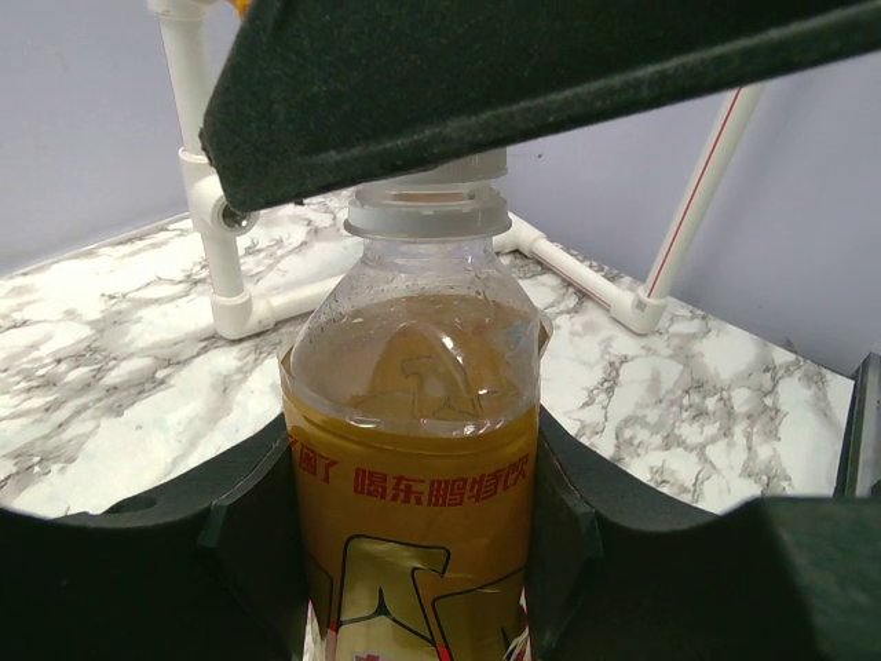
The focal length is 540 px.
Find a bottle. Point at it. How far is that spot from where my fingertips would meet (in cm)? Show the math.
Where the fingertips would meet: pixel (420, 405), depth ≈ 14.9 cm
Bottle: pixel (410, 371), depth ≈ 9.2 cm
Ahead = object depth - fingertip depth = 9.2 - 14.9 = -5.7 cm
Right of the fingertips ≈ 0.1 cm
Down from the fingertips ≈ -1.3 cm
Straight-line distance = sqrt(ahead^2 + right^2 + down^2) = sqrt((-5.7)^2 + 0.1^2 + (-1.3)^2) = 5.8 cm
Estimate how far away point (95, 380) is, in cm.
43.5
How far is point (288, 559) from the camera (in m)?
0.105
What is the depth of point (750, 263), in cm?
63.2
